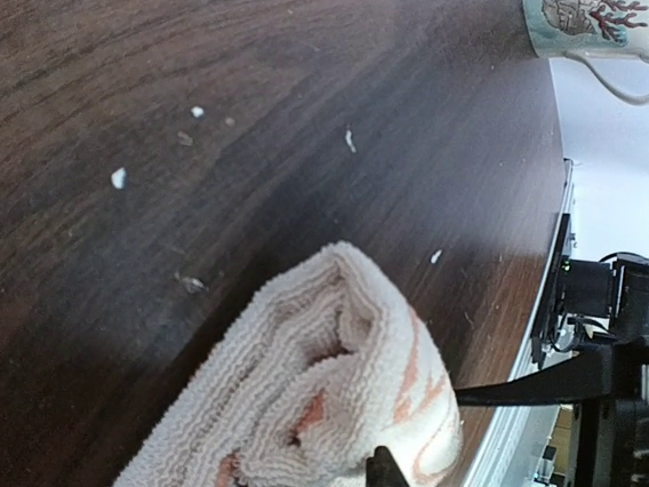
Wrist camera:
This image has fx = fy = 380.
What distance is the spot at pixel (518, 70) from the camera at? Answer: Around 25.2 cm.
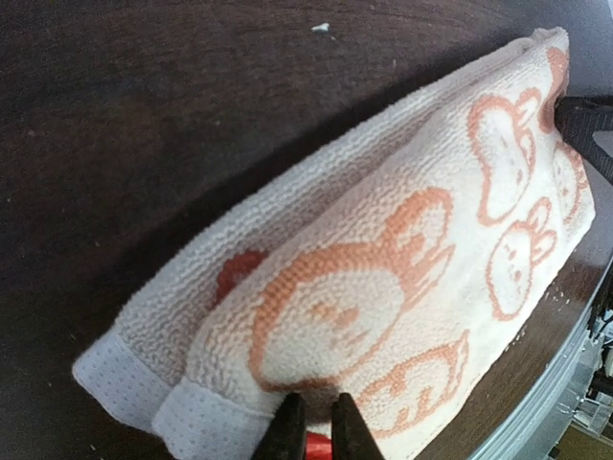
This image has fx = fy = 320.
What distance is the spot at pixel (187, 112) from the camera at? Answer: Around 6.6 cm.
